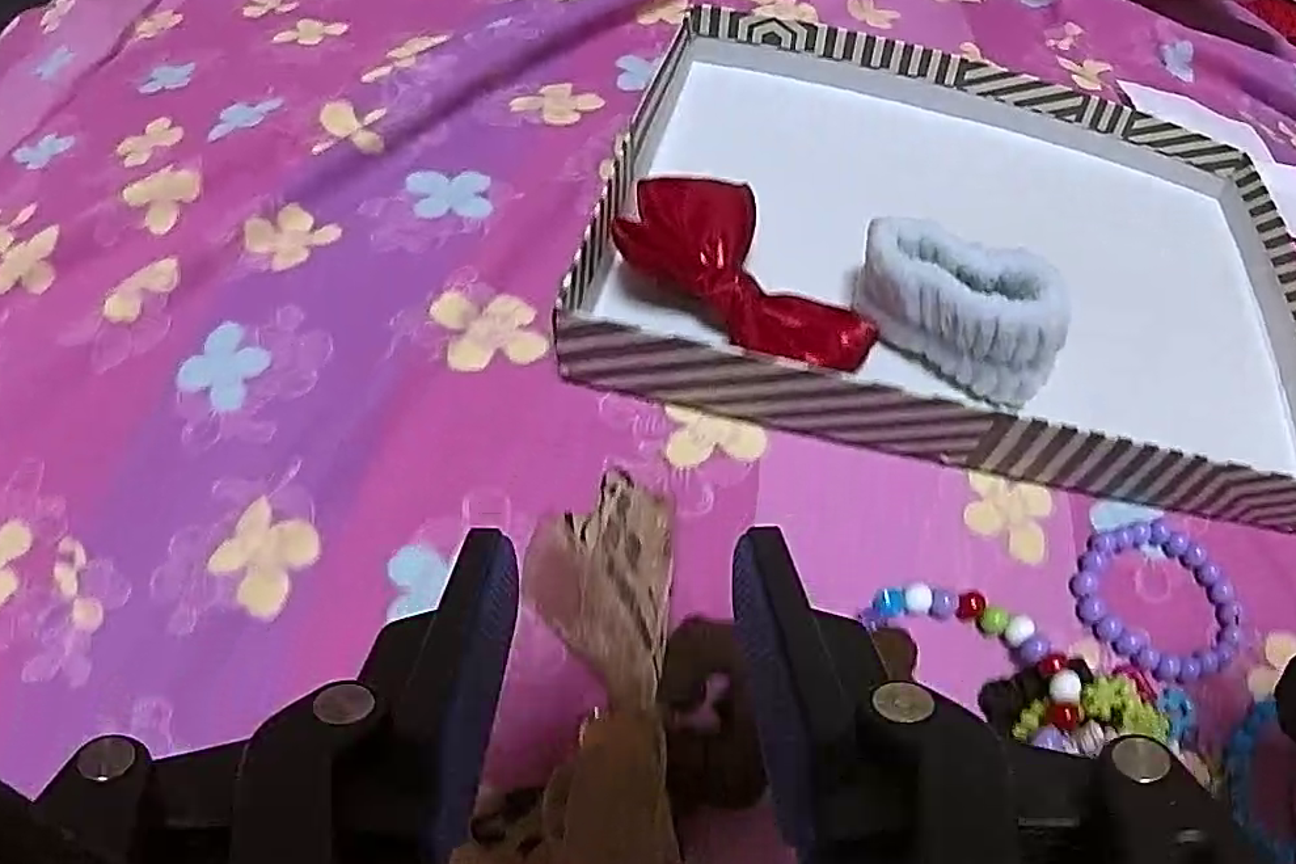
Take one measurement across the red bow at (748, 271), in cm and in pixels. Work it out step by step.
True span ≈ 10.8 cm
Opposite edges: (636, 189), (865, 356)
Span in the image = sqrt((865 - 636)^2 + (356 - 189)^2) = 283 px
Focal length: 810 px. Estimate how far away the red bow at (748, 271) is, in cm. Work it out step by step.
Depth = focal length * true span / span in the image = 810 * 10.8 / 283 = 30.9 cm
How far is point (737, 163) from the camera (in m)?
0.367
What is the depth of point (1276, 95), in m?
0.459
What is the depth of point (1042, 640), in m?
0.211
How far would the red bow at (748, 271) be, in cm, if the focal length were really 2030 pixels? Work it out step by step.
Depth = focal length * true span / span in the image = 2030 * 10.8 / 283 = 77.5 cm
